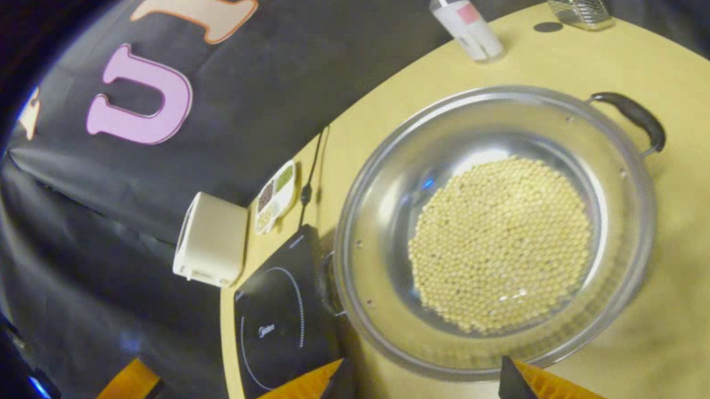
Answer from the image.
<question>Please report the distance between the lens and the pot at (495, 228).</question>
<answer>0.248 m</answer>
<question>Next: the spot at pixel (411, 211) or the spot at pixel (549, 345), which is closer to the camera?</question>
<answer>the spot at pixel (549, 345)</answer>
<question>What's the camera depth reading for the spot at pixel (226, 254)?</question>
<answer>0.634 m</answer>
